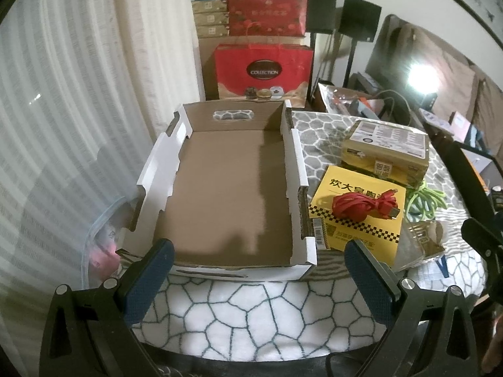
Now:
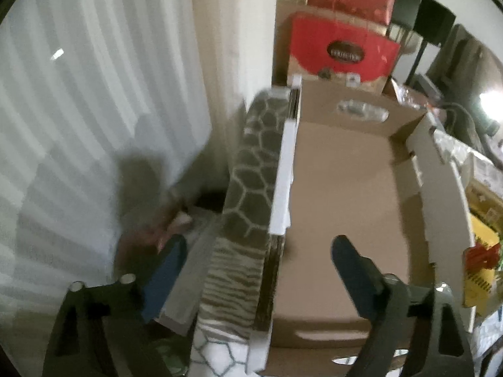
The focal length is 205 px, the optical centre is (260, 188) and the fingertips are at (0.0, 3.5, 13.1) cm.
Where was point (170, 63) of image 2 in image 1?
[114, 108]
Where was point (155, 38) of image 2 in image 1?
[102, 92]
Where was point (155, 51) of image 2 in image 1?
[103, 100]
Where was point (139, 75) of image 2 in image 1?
[96, 116]
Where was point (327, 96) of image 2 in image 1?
[205, 111]
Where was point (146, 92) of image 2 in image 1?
[102, 128]
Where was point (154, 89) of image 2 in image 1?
[106, 126]
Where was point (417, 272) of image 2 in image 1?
[275, 223]
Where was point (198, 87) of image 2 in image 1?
[137, 122]
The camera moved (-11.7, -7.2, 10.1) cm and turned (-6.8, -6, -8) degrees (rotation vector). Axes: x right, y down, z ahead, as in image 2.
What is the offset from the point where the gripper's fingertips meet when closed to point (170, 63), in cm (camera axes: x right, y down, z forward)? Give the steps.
Match in image 1: (114, 108)
Lens distortion: too large to triangulate
Depth ≈ 22.3 cm
Right of the camera ≈ -12.5 cm
Down from the camera ≈ -17.4 cm
From the fingertips = (right, down, depth) - fingertips = (-12.5, -17.4, 22.3) - (0.0, 3.5, 13.1) = (-12.5, -20.9, 9.2) cm
Between the fingers? no
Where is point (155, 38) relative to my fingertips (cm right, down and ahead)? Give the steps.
Match in image 1: (102, 92)
Lens distortion: too large to triangulate
Depth ≈ 18.1 cm
Right of the camera ≈ -13.5 cm
Down from the camera ≈ -19.1 cm
From the fingertips = (right, down, depth) - fingertips = (-13.5, -19.1, 18.1) - (0.0, 3.5, 13.1) = (-13.5, -22.6, 5.0) cm
Between the fingers? no
